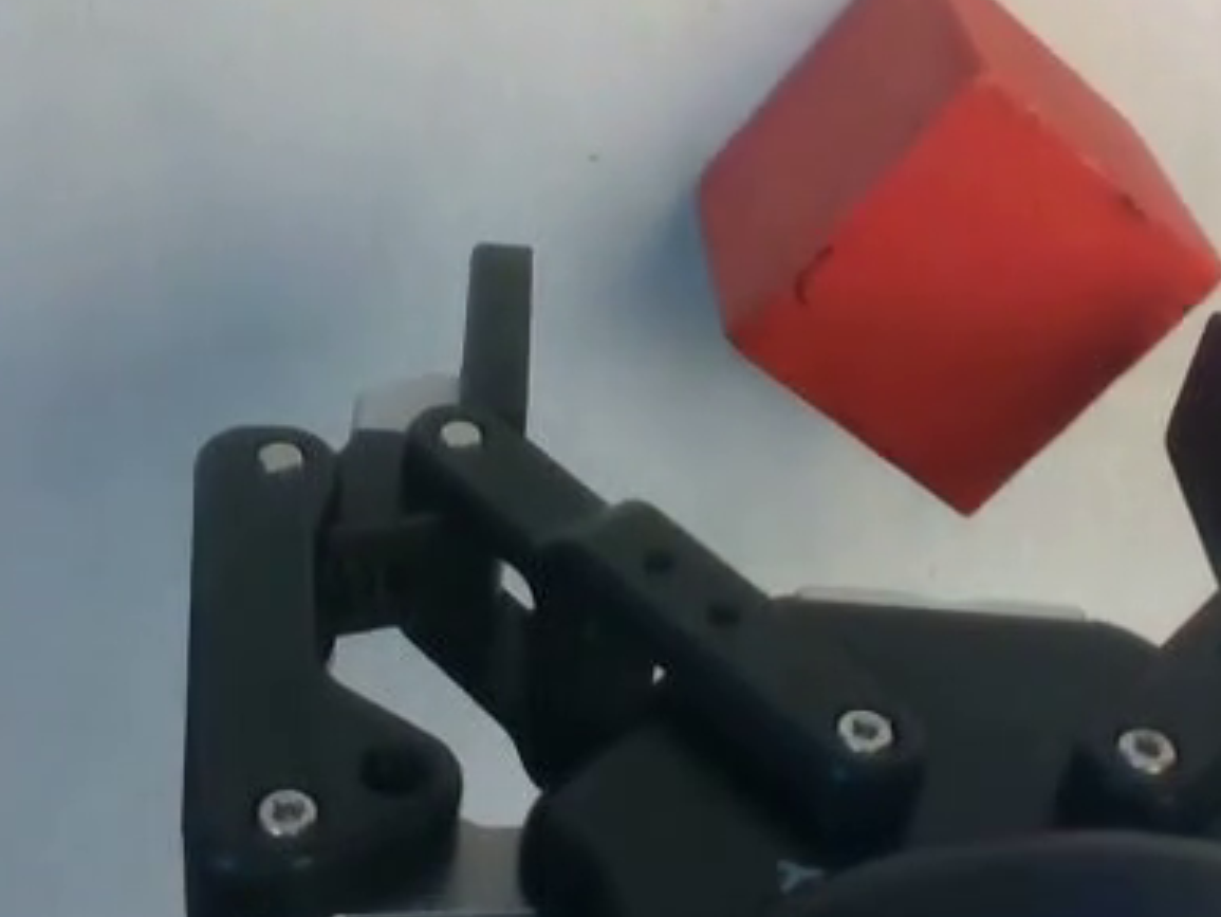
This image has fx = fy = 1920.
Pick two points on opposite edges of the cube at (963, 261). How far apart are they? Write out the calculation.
Real span ≈ 6.7 cm
Edge pixels: (774, 91), (1104, 388)
Span in the image = sqrt((1104 - 774)^2 + (388 - 91)^2) = 444 px
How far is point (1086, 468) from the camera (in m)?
0.335
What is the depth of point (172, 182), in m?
0.296
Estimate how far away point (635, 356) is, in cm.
31.8
